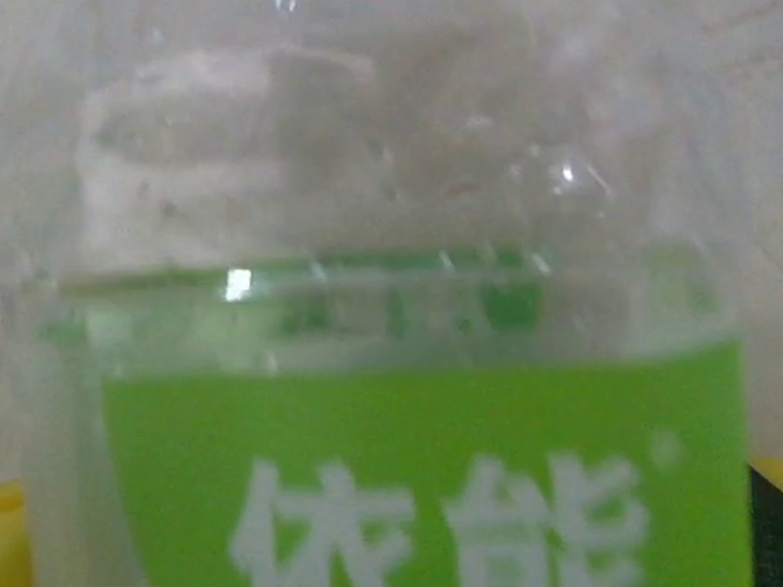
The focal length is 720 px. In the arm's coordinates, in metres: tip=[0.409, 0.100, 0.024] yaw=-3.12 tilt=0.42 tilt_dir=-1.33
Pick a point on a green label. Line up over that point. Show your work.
Green label: pixel (485, 540)
Going straight down, the gripper lands at: (422, 474)
Gap right in the image ≈ 0.008 m
Gap up in the image ≈ 0.017 m, ignoring height (the point only appears below the landing spot because of the viewpoint)
Image right, in the arm's axes = (cos(yaw), sin(yaw)) = (cos(-3.12), sin(-3.12)) = (-1.000, -0.022)
Image up, in the arm's axes = (-sin(yaw), cos(yaw)) = (0.022, -1.000)
Move = gap right * image right + gap up * image up = 0.008 * (-1.000, -0.022) + 0.017 * (0.022, -1.000) = (-0.008, -0.017) m
Target = tip + move = (0.409, 0.100) + (-0.008, -0.017) = (0.401, 0.083) m
Length of the move = sqrt((-0.008)^2 + (-0.017)^2) = 0.019 m
Already lined up (within 0.02 m)? 0.019 < 0.02, so yes
